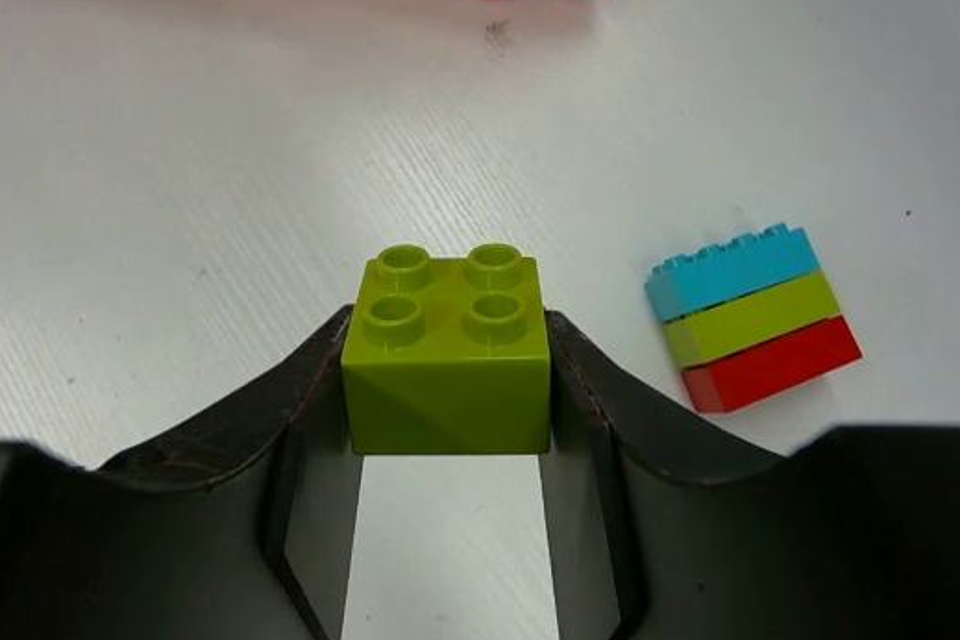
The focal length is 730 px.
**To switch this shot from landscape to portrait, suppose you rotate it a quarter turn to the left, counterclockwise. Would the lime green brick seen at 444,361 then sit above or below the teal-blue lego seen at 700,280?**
below

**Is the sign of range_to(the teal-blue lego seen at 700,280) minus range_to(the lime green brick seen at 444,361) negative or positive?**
positive

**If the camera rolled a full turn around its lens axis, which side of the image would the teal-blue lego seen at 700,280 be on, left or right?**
right

